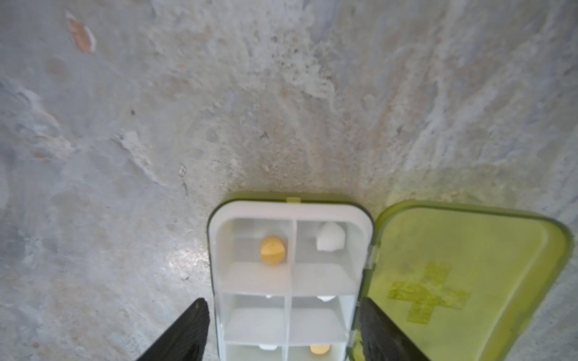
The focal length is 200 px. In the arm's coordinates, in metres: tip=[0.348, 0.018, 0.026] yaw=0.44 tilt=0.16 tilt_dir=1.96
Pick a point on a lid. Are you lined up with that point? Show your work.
Lid: pixel (468, 265)
Going straight down, the gripper lands at: (281, 307)
Error right in the image ≈ 0.099 m
Error up in the image ≈ 0.011 m
Image right, in the arm's axes = (cos(yaw), sin(yaw)) = (cos(0.44), sin(0.44)) = (0.905, 0.426)
Image up, in the arm's axes = (-sin(yaw), cos(yaw)) = (-0.426, 0.905)
Move = error right × image right + error up × image up = 0.099 × (0.905, 0.426) + 0.011 × (-0.426, 0.905) = (0.085, 0.052) m
Target = tip + move = (0.348, 0.018) + (0.085, 0.052) = (0.433, 0.070) m
Length of the move = √(0.085² + 0.052²) = 0.100 m
Lined up (within 0.02 m)? 0.100 ≥ 0.02, so no
